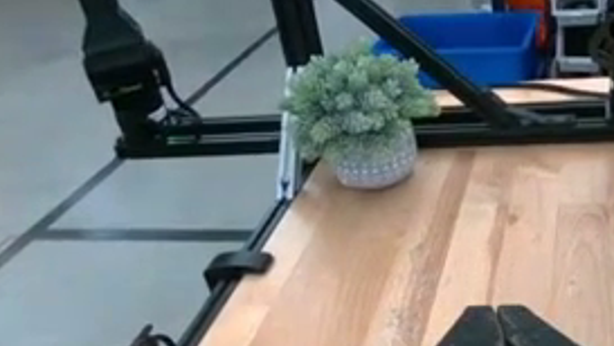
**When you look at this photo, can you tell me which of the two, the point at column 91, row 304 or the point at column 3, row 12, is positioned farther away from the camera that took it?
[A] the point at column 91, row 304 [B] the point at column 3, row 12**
[B] the point at column 3, row 12

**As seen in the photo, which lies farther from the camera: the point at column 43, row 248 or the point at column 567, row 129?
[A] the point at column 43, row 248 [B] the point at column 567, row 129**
[A] the point at column 43, row 248

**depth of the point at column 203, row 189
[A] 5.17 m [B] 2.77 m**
[B] 2.77 m

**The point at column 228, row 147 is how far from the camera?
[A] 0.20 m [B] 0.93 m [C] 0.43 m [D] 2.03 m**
[B] 0.93 m

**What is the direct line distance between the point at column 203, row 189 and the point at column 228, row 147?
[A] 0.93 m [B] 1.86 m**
[B] 1.86 m

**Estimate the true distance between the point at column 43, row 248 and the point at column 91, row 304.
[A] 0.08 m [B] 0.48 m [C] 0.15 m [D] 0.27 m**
[B] 0.48 m

